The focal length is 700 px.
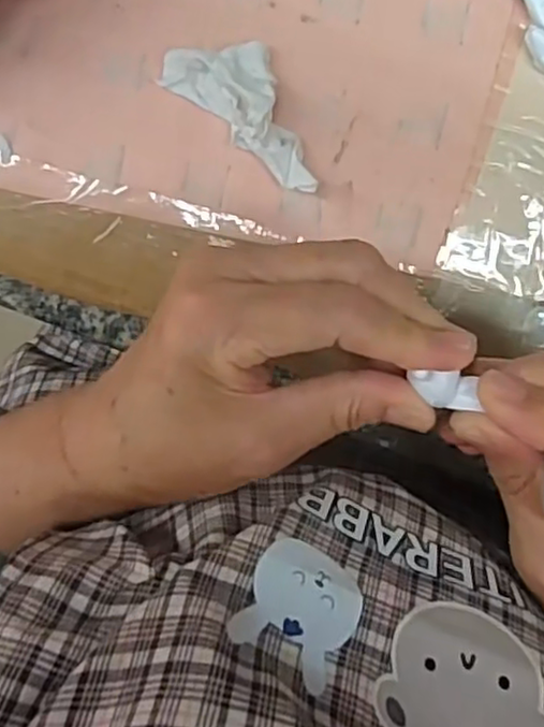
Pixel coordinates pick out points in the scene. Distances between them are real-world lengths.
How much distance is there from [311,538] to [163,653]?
0.054m

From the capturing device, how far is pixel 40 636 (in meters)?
0.202

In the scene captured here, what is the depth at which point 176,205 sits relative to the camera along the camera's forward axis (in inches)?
11.63

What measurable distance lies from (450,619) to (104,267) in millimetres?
191

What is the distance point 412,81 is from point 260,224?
90 millimetres

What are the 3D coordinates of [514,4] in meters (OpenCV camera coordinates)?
(0.102, -0.151, 0.270)

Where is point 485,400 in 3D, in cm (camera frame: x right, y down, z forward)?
(6.4, 0.9, 21.2)

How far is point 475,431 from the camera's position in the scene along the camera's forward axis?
0.717 ft

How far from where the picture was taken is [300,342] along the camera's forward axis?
0.199 metres

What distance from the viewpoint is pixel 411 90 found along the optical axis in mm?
280

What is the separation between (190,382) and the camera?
0.210m

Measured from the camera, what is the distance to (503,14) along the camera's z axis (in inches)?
10.68

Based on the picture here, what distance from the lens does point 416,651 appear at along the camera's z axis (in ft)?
0.705

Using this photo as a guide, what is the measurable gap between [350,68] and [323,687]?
0.734 ft

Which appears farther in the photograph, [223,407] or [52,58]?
[52,58]

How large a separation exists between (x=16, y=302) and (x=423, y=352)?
0.196m

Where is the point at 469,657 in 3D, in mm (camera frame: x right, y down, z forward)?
(57, 81, 217)

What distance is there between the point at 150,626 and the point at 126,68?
8.44 inches

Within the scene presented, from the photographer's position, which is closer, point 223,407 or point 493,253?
point 223,407

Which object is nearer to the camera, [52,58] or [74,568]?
[74,568]

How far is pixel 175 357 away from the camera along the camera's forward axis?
20.6 centimetres
